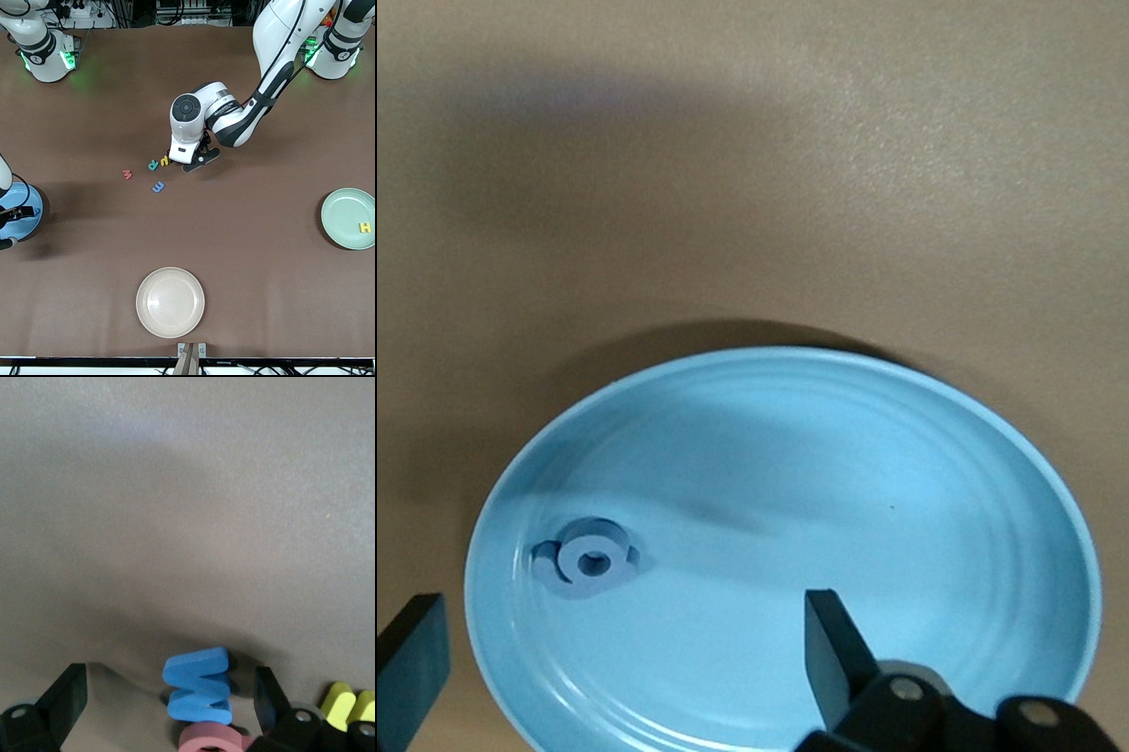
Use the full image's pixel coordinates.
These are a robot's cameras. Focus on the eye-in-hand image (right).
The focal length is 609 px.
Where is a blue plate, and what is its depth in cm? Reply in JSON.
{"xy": [819, 533], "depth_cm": 20.2}
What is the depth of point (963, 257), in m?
0.169
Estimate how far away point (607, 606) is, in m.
0.219
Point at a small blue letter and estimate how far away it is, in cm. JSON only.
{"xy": [591, 559], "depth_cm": 21.0}
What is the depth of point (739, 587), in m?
0.212
